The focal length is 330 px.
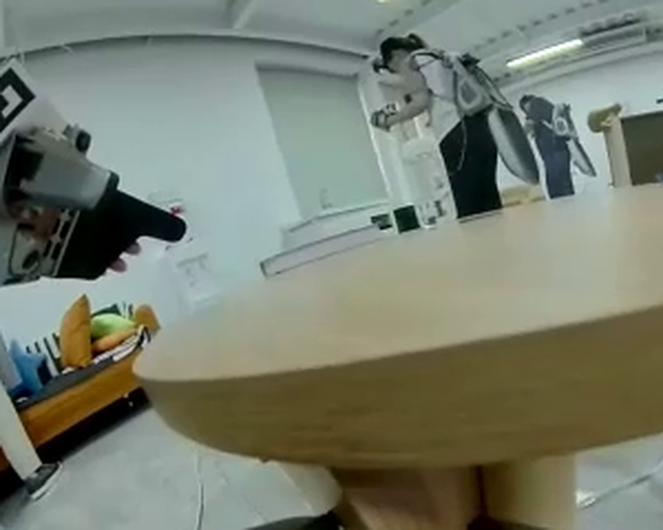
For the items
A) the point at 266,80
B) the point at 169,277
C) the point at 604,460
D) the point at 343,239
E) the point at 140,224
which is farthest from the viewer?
the point at 266,80

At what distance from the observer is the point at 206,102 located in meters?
2.960

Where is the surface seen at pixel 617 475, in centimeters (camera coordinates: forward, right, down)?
(35.9, 48.8, 34.4)

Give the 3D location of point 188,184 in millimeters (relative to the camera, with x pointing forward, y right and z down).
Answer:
(2749, -1140, -667)

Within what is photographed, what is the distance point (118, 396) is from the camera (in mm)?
1663

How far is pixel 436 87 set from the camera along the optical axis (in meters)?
1.676

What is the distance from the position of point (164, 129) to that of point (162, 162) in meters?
0.298

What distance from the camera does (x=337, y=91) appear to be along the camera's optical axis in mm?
4067

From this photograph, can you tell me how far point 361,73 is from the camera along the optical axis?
13.902ft

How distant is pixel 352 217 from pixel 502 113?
5.523ft

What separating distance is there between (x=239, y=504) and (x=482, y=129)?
1.880 m

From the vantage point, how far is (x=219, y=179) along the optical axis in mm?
2906

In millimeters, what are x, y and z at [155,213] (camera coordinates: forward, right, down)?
(332, -172, -56)

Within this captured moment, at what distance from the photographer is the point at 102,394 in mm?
1615

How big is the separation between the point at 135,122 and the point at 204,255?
1.228 m

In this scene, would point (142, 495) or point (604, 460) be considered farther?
point (142, 495)

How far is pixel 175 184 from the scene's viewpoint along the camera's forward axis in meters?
2.693

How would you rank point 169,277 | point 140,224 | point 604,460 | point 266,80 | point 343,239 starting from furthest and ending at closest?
point 266,80 → point 169,277 → point 343,239 → point 604,460 → point 140,224

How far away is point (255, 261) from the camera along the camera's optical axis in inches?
115.69

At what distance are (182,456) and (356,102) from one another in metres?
4.261

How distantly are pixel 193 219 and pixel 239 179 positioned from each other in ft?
1.829

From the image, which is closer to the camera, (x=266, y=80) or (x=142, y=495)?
(x=142, y=495)

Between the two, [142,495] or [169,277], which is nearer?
[142,495]
